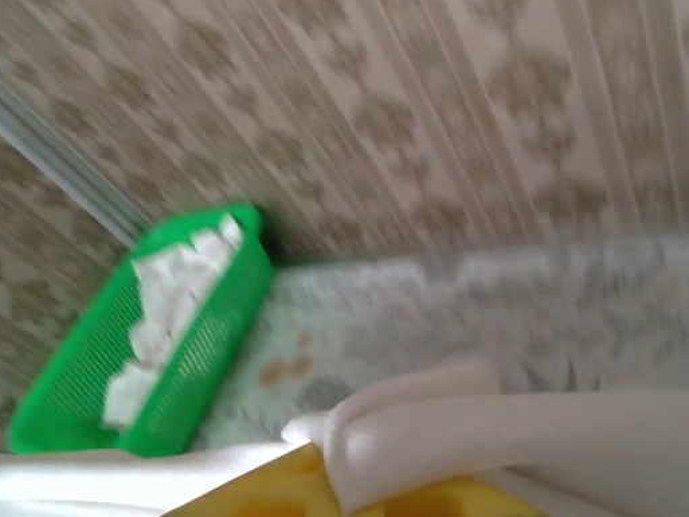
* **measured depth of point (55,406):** 26.5 in
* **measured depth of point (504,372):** 17.7 in
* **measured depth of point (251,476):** 3.0 in
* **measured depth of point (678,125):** 16.1 in
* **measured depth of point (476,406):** 3.2 in
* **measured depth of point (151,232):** 31.3 in
